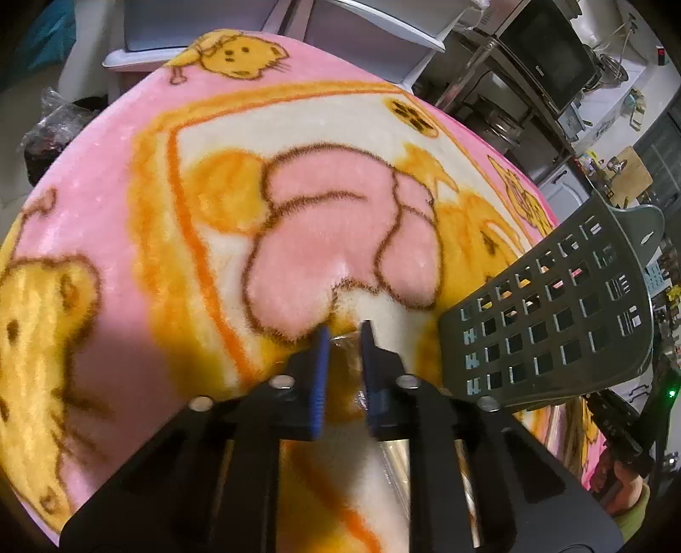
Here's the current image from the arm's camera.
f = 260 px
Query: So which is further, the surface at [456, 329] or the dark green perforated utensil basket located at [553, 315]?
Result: surface at [456, 329]
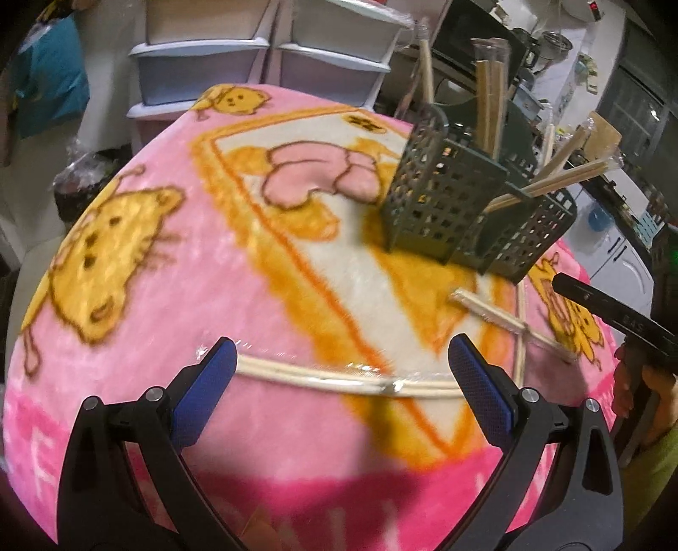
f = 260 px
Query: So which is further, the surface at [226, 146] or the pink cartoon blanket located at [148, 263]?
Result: surface at [226, 146]
